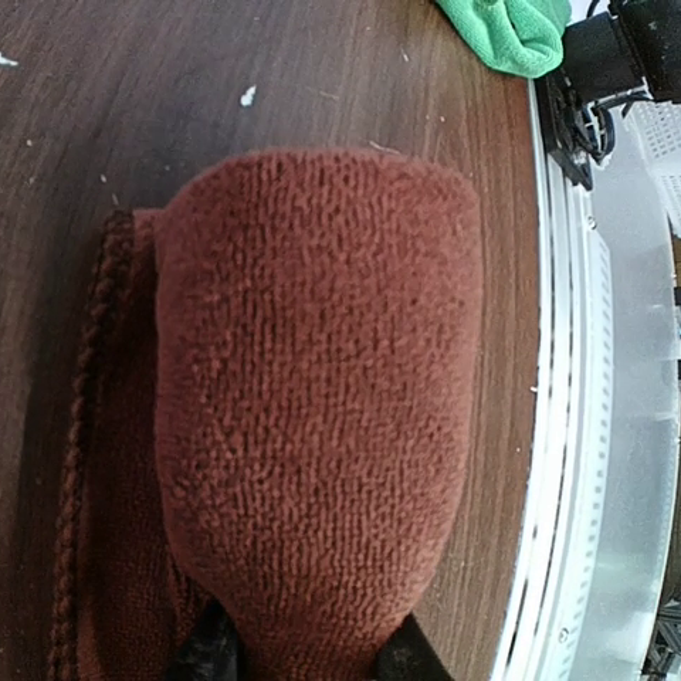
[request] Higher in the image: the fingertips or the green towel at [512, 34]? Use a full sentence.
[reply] The green towel at [512, 34] is higher in the image.
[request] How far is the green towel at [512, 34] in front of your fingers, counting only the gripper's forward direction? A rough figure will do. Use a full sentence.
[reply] In the gripper's forward direction, the gap from the tips to the green towel at [512, 34] measures 0.20 m.
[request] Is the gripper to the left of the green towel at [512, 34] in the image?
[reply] Yep.
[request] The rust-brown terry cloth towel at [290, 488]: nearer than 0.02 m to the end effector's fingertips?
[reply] Nope.
